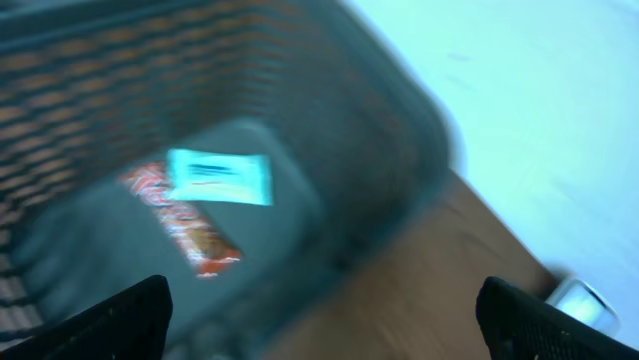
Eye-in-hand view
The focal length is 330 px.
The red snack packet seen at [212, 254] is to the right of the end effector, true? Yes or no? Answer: No
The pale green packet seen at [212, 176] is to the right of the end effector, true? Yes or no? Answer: No
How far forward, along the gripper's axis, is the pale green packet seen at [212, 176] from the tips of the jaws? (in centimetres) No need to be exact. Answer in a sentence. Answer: Moving straight along its axis, the tool tip reaches the level of the pale green packet seen at [212, 176] after 35 cm.
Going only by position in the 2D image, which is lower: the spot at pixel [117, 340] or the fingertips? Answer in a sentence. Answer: In the 2D image, the spot at pixel [117, 340] appears lower than the fingertips.
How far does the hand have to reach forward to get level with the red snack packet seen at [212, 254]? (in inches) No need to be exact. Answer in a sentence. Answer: For the fingertips to be even with the red snack packet seen at [212, 254], the arm must advance 10 in.
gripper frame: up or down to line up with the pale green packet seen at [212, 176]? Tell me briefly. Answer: Move the gripper down.
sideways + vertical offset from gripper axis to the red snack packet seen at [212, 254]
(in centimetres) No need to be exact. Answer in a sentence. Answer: The gripper should go 14 cm to the left and 20 cm down.
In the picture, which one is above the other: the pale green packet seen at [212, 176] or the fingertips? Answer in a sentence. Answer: The pale green packet seen at [212, 176] appears above the fingertips in the picture.
